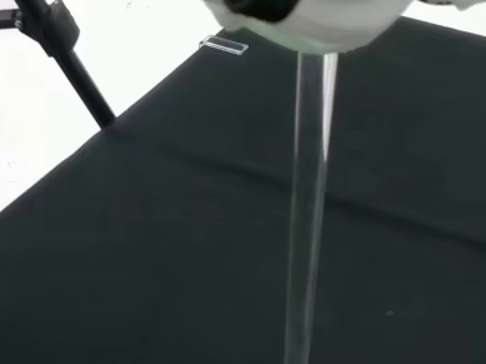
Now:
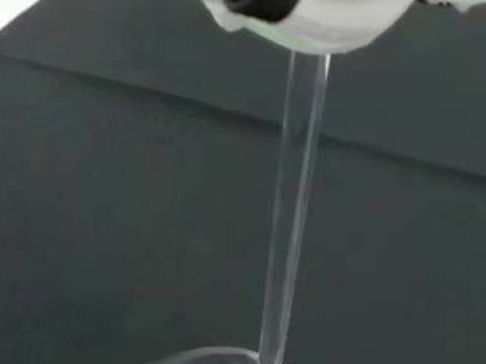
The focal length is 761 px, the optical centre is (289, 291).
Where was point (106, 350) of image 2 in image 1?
out of view
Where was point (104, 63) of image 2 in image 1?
[218, 147]
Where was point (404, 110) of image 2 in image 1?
[480, 203]
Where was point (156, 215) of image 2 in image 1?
[275, 286]
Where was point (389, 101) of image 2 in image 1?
[467, 194]
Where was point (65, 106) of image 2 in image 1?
[189, 186]
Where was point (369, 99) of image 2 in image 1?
[449, 191]
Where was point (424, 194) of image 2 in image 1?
out of view
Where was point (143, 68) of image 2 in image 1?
[251, 154]
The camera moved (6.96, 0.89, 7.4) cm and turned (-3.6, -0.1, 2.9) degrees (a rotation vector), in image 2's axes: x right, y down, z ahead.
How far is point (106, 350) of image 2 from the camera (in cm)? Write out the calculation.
Same point in image 1: out of view, so can't triangulate
Depth ≈ 38.7 cm
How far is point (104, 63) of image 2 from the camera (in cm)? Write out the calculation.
Same point in image 1: (218, 147)
Lens distortion: small
Corrected for the turn = (218, 147) rotated by (3.6, 0.1, -2.9) degrees = (210, 101)
Shift in x = 210 - 104 = 106 px
Pixels from centre = 210 - 289 = -79 px
Depth = (focal length · move right - pixels from centre · move ahead) / shift = (761 · 6.96 - (-79) · 7.4) / 106 = (5296.56 - (-584.6)) / 106 = 5881.16 / 106 = 55.5 cm
